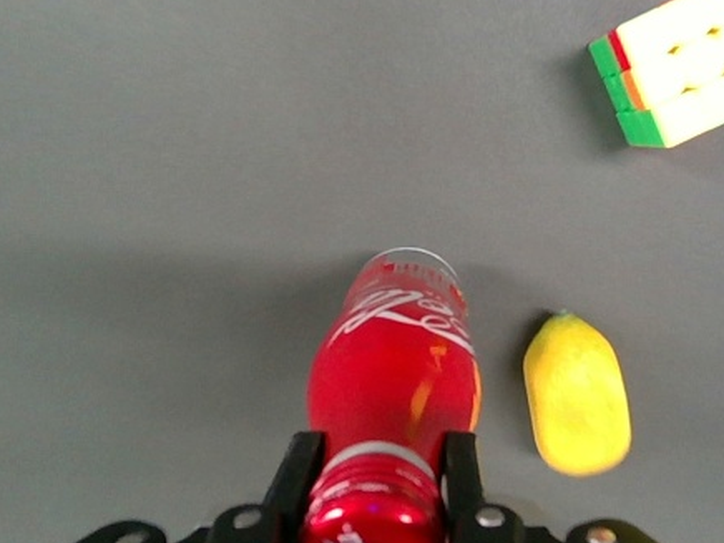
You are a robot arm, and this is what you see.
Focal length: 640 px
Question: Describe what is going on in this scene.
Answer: A gripper with black fingers is around the neck of a red soft drink bottle with white lettering. A yellow, lemon-like fruit lies to the right of the bottle, and part of a multicoloured puzzle cube is visible in the top right corner. The background is a plain grey surface.

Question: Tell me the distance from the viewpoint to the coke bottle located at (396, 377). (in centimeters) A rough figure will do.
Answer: 16 centimeters

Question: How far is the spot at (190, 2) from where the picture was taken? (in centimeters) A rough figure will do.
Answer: 32 centimeters

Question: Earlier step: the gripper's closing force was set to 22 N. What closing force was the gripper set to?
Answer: 22 N

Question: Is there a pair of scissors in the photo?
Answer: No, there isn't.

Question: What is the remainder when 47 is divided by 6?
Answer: 5

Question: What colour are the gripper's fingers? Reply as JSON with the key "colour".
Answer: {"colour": "black"}

